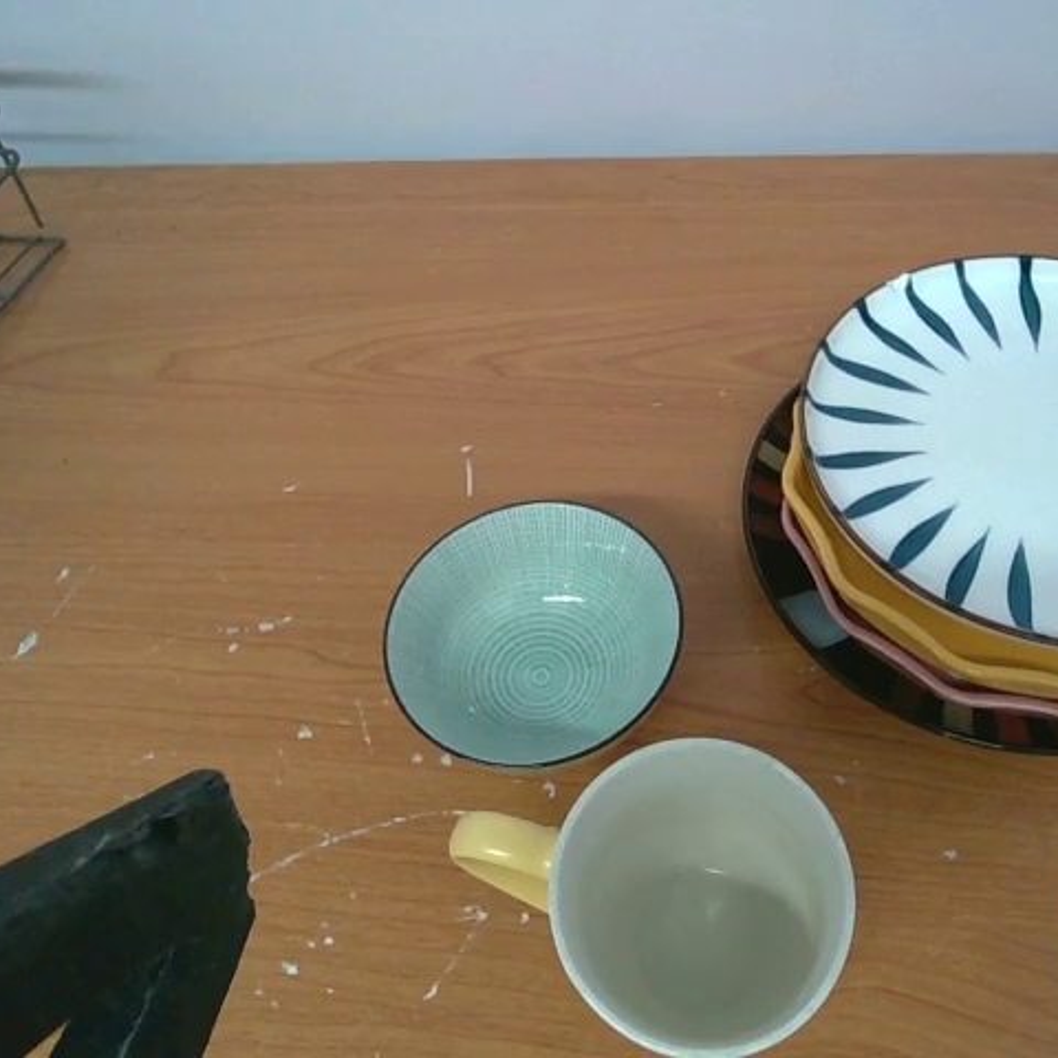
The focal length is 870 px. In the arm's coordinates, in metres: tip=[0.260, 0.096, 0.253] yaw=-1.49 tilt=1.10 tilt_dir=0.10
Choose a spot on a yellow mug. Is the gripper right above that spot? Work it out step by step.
Yellow mug: pixel (702, 893)
Spot straight below the gripper: (699, 1033)
Error right in the image: about 0.002 m
Error up in the image: about 0.043 m
Image right, in the arm's axes = (cos(yaw), sin(yaw)) = (cos(-1.49), sin(-1.49)) = (0.081, -0.997)
Image up, in the arm's axes = (-sin(yaw), cos(yaw)) = (0.997, 0.081)
Move = error right * image right + error up * image up = 0.002 * (0.081, -0.997) + 0.043 * (0.997, 0.081) = (0.043, 0.001) m
Goal = tip + move = (0.260, 0.096) + (0.043, 0.001) = (0.303, 0.097) m
Length of the move = sqrt(0.043^2 + 0.001^2) = 0.043 m
Lined up (within 0.02 m)? 0.043 >= 0.02, so no
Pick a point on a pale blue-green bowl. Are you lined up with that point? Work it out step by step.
Pale blue-green bowl: pixel (532, 633)
Spot straight below the gripper: (699, 1033)
Error right in the image: about -0.067 m
Error up in the image: about 0.147 m
Image right, in the arm's axes = (cos(yaw), sin(yaw)) = (cos(-1.49), sin(-1.49)) = (0.081, -0.997)
Image up, in the arm's axes = (-sin(yaw), cos(yaw)) = (0.997, 0.081)
Move = error right * image right + error up * image up = -0.067 * (0.081, -0.997) + 0.147 * (0.997, 0.081) = (0.141, 0.079) m
Goal = tip + move = (0.260, 0.096) + (0.141, 0.079) = (0.401, 0.175) m
Length of the move = sqrt(0.141^2 + 0.079^2) = 0.162 m
Lined up (within 0.02 m)? 0.162 >= 0.02, so no
